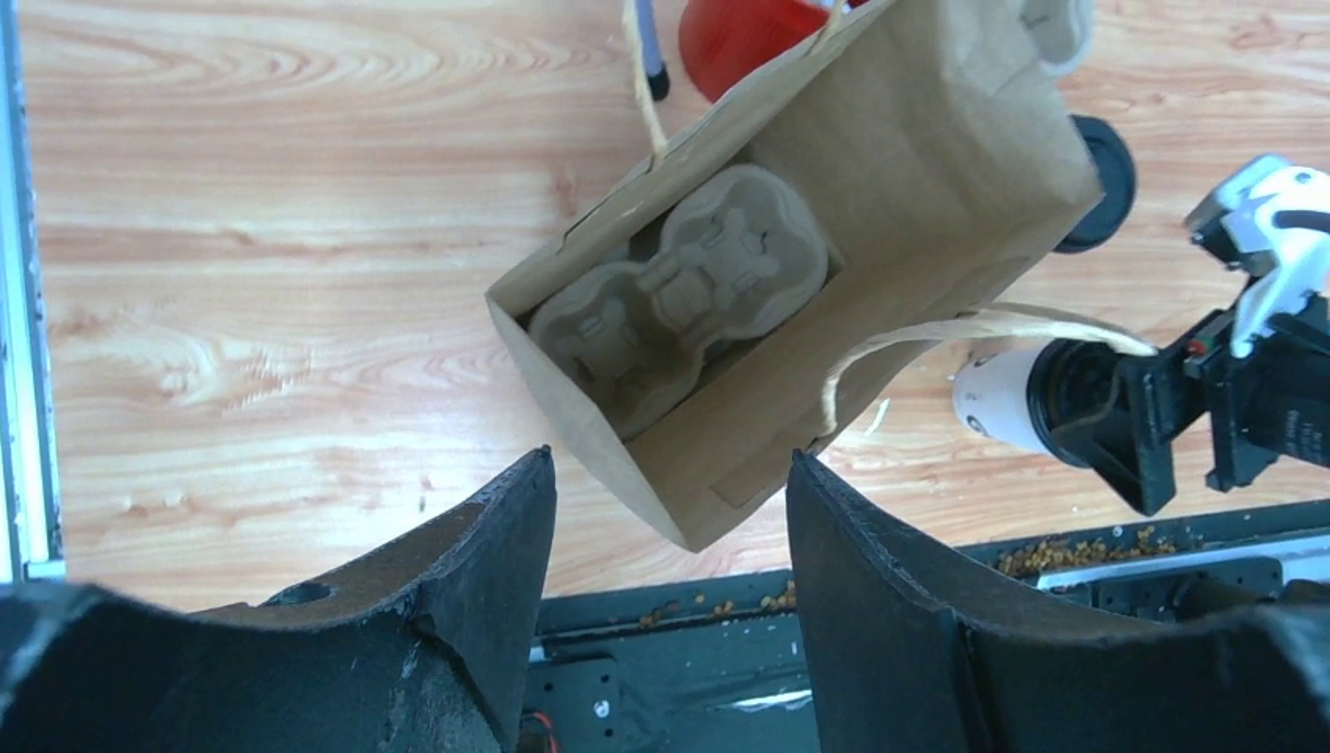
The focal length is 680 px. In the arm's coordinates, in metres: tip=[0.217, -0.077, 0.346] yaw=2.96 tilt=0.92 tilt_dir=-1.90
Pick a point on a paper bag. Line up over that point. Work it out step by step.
Paper bag: at (902, 116)
Spot straight below the gripper: (575, 412)
Gap right in the picture ~ 0.138 m
Gap up in the picture ~ 0.147 m
Picture right, in the arm's axes = (cos(yaw), sin(yaw)) = (cos(2.96), sin(2.96)) = (-0.984, 0.181)
Picture up, in the arm's axes = (-sin(yaw), cos(yaw)) = (-0.181, -0.984)
Move = gap right * picture right + gap up * picture up = 0.138 * (-0.984, 0.181) + 0.147 * (-0.181, -0.984) = (-0.162, -0.120) m
Goal = tip + move = (0.217, -0.077) + (-0.162, -0.120) = (0.055, -0.197) m
Length of the move = sqrt((-0.162)**2 + (-0.120)**2) = 0.202 m
Lined up to begin with (within 0.02 m)? 0.202 >= 0.02, so no
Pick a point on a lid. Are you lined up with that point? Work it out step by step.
Lid: at (1106, 145)
Spot straight below the gripper: (575, 412)
Gap right in the picture ~ 0.329 m
Gap up in the picture ~ 0.180 m
Picture right, in the arm's axes = (cos(yaw), sin(yaw)) = (cos(2.96), sin(2.96)) = (-0.984, 0.181)
Picture up, in the arm's axes = (-sin(yaw), cos(yaw)) = (-0.181, -0.984)
Move = gap right * picture right + gap up * picture up = 0.329 * (-0.984, 0.181) + 0.180 * (-0.181, -0.984) = (-0.356, -0.118) m
Goal = tip + move = (0.217, -0.077) + (-0.356, -0.118) = (-0.139, -0.195) m
Length of the move = sqrt((-0.356)**2 + (-0.118)**2) = 0.375 m
Lined up (within 0.02 m)? 0.375 >= 0.02, so no
